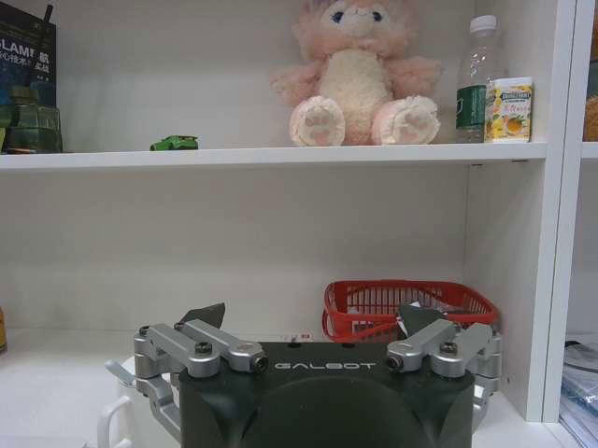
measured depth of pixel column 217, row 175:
27.4 inches
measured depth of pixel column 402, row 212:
26.5 inches
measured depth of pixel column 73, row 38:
27.1 inches
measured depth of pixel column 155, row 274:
29.0 inches
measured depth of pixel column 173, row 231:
28.3 inches
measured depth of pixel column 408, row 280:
27.1 inches
